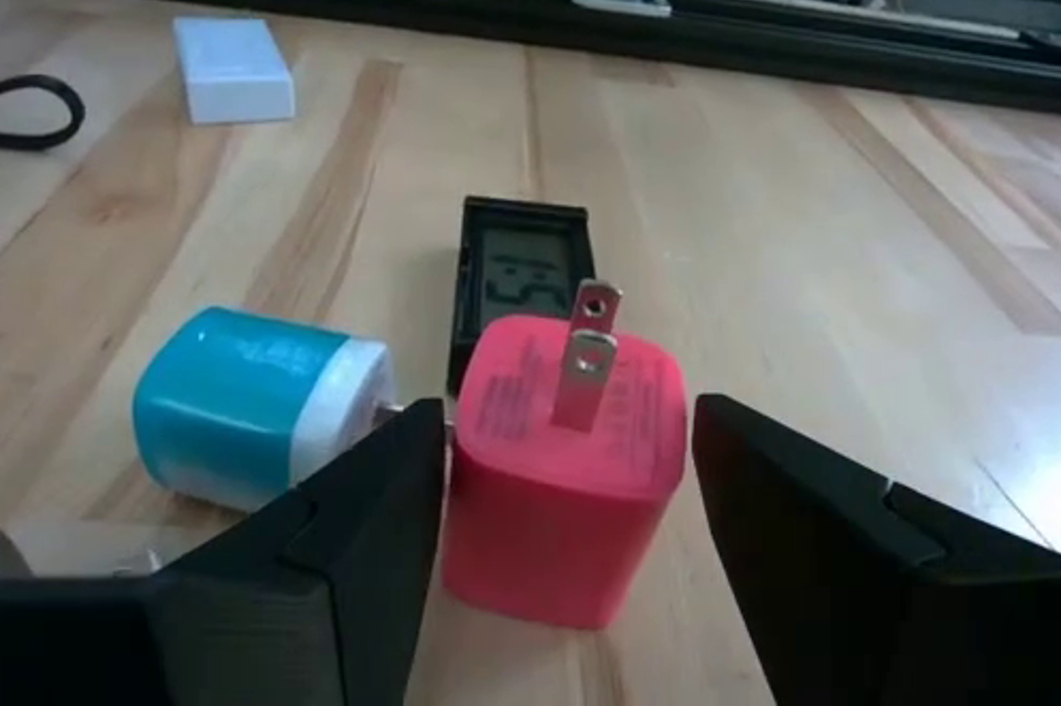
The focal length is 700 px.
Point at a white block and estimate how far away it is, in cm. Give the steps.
Pixel: (235, 69)
Edges: (181, 71), (286, 67)
Span in pixels = √((286 − 181)² + (71 − 67)²) = 105 px
Actual span ≈ 3.4 cm
Distance from the camera = focal length × actual span / span in pixels = 700 × 3.4 / 105 = 22.7 cm
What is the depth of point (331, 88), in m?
0.273
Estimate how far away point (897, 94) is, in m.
0.364
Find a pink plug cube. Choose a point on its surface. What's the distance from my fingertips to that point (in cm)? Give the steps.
Where the fingertips would meet: pixel (590, 435), depth ≈ 10.9 cm
Pink plug cube: pixel (562, 468), depth ≈ 9.6 cm
Ahead = object depth − fingertip depth = 9.6 − 10.9 = -1.3 cm
Right of the fingertips ≈ -0.5 cm
Down from the fingertips ≈ 0.2 cm
Straight-line distance = √(ahead² + right² + down²) = √((-1.3)² + (-0.5)² + 0.2²) = 1.4 cm
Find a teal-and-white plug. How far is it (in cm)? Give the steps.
Pixel: (257, 408)
Edges: (236, 507), (281, 318)
Span in pixels = √((281 − 236)² + (507 − 318)²) = 194 px
Actual span ≈ 3.2 cm
Distance from the camera = focal length × actual span / span in pixels = 700 × 3.2 / 194 = 11.5 cm
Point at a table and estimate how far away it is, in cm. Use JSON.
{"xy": [844, 259], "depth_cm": 22.3}
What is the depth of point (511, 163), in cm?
24.3
